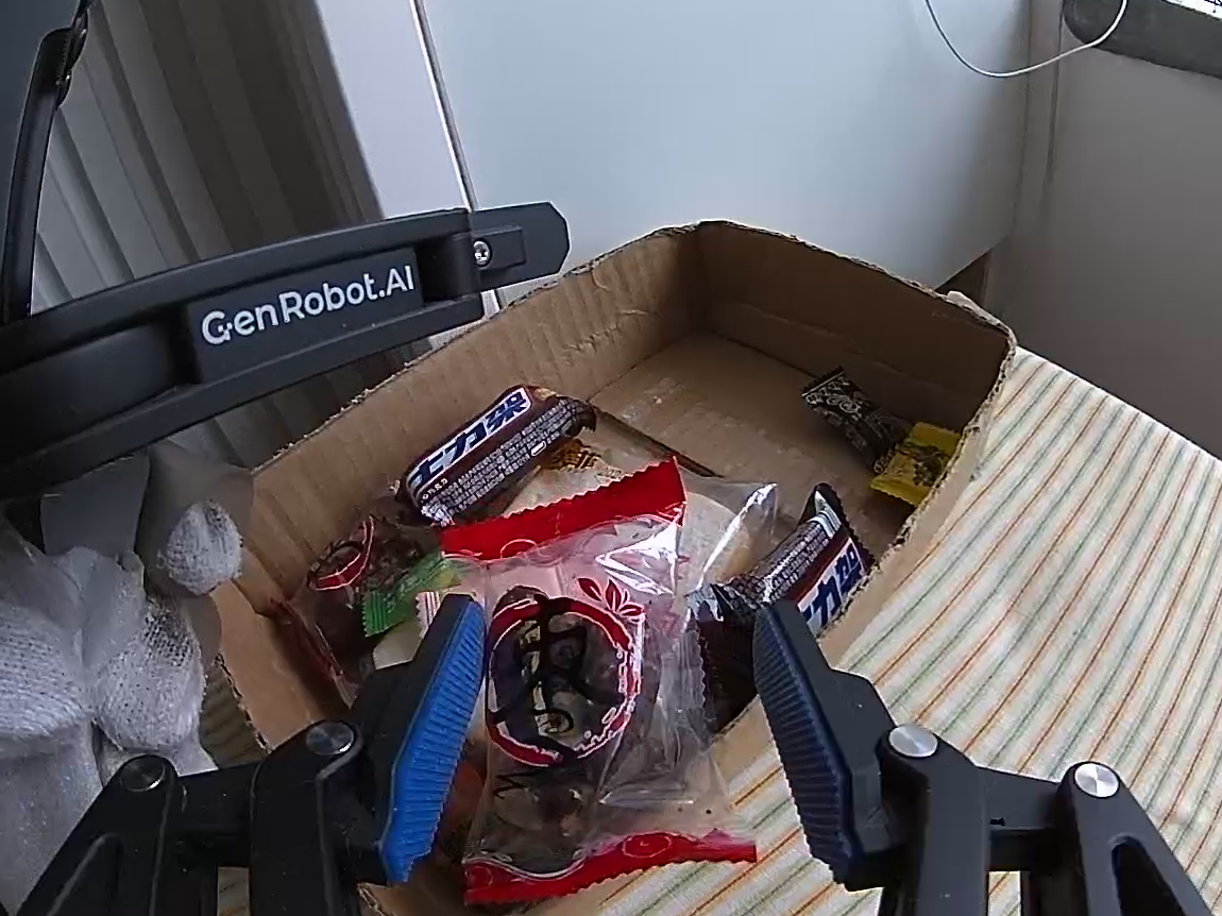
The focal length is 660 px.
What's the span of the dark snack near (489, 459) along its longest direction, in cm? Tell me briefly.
I make the dark snack near (489, 459) about 6.0 cm.

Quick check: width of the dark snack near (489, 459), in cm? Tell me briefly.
2.8 cm wide.

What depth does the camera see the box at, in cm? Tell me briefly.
It's about 32.2 cm away.

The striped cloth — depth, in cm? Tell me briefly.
17.9 cm.

